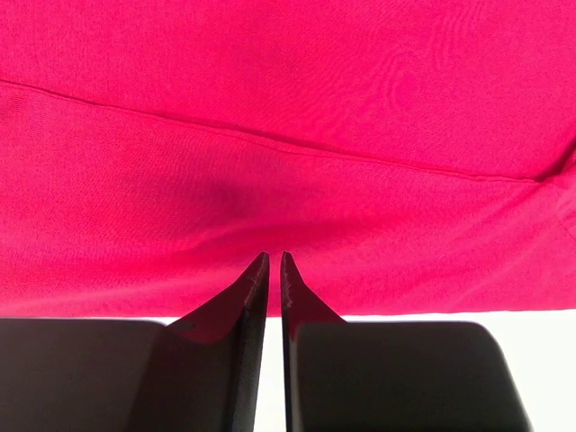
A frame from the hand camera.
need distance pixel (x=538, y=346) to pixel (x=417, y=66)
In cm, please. 27.1
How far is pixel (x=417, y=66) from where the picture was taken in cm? 16.6
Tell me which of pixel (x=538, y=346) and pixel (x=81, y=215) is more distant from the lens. pixel (x=538, y=346)
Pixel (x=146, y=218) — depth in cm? 15.5
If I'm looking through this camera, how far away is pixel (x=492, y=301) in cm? 25.0
